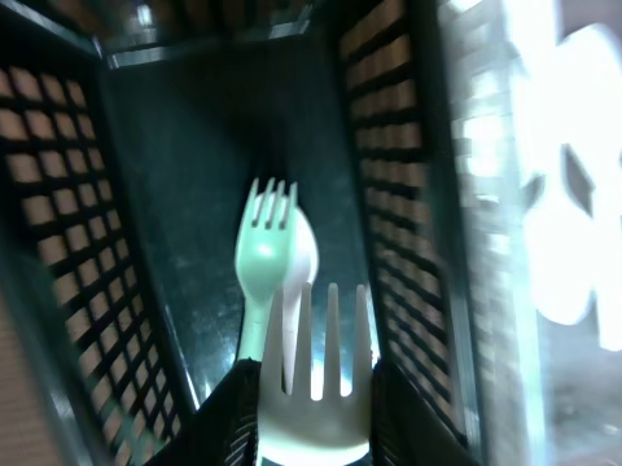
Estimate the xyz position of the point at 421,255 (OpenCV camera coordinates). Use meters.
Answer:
(0.038, 0.008, 0.145)

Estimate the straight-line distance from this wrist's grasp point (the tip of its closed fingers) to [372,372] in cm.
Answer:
1.9

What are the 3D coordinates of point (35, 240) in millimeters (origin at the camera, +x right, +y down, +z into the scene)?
(-78, 2, 118)

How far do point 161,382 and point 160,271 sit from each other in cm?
4.9

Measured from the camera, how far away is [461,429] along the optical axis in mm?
144

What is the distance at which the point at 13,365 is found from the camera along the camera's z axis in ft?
0.652

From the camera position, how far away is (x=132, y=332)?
0.165 metres

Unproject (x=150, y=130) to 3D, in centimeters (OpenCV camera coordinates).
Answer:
(-6.9, -4.4, 18.1)

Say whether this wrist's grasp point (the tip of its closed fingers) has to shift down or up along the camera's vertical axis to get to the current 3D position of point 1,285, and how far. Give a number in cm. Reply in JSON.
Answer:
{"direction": "up", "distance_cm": 2.0}

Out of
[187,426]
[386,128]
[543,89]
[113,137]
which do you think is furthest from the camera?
[543,89]

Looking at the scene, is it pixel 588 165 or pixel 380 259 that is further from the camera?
pixel 588 165

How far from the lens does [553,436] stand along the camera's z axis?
0.815 ft

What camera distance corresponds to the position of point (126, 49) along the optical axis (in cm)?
17.1

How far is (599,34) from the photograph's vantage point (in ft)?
0.655

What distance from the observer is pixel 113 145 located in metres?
0.177

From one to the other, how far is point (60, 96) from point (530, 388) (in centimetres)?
18.6

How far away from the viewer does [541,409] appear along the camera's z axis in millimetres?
139

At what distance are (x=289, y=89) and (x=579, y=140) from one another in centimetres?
14.7

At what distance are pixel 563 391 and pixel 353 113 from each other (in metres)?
0.203

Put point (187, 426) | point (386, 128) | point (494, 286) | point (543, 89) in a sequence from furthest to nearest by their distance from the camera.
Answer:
point (543, 89)
point (386, 128)
point (494, 286)
point (187, 426)

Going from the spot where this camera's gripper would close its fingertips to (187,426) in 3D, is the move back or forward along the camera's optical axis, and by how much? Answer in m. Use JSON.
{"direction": "back", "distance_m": 0.031}

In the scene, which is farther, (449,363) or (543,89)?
(543,89)

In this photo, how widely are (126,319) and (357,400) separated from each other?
10.9cm

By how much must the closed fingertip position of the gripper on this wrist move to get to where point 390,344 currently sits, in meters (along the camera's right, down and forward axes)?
(0.040, 0.020, 0.106)

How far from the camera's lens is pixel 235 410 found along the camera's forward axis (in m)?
0.070

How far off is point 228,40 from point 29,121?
8.8 cm

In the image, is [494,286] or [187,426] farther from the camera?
[494,286]
